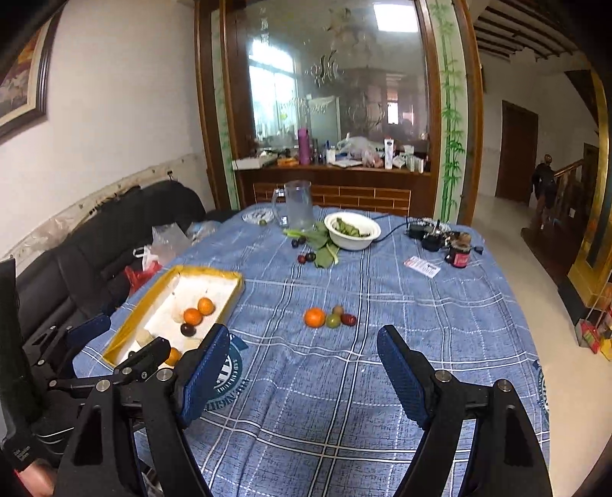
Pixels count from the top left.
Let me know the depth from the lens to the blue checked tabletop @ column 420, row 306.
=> Approximately 41.5cm.
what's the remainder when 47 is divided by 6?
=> The remainder is 5, since 6 times 7 is 42.
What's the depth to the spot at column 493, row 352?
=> Its depth is about 28.5cm.
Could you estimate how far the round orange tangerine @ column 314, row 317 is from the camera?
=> Estimated at 39.2cm.
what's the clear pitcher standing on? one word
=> Table
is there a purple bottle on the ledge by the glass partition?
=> Yes, there is.
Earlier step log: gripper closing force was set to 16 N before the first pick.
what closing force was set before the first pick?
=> The gripper closing force was set to 16 N.
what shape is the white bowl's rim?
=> The white bowl has a rounded, oval-looking rim.
